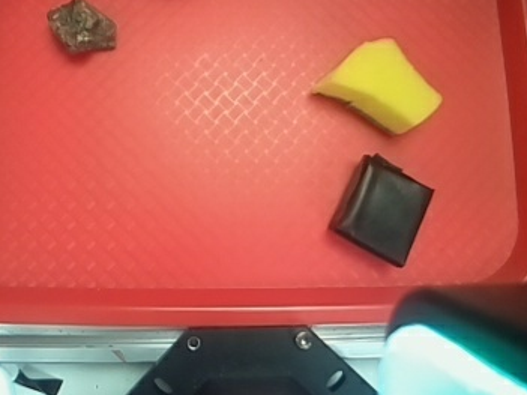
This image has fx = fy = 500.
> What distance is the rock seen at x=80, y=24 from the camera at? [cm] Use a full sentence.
Measured from the camera, the rock seen at x=80, y=24 is 26.9cm away.
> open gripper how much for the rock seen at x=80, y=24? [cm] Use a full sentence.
Side to side, the width of the rock seen at x=80, y=24 is about 3.0cm.
